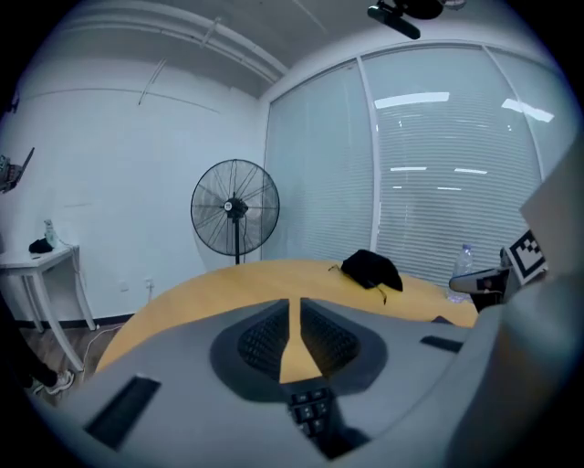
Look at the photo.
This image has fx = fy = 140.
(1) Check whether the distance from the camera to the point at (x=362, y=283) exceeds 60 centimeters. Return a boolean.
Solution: false
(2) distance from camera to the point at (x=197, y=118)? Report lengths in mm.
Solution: I'd say 704 millimeters.
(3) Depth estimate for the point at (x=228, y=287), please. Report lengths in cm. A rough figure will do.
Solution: The point at (x=228, y=287) sits about 39 centimeters away.
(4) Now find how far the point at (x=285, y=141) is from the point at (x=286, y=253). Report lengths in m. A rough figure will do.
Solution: approx 0.88 meters
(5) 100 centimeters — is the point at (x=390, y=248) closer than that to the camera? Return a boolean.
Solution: true
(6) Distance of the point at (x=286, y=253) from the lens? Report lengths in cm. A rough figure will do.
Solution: Looks like 106 centimeters.
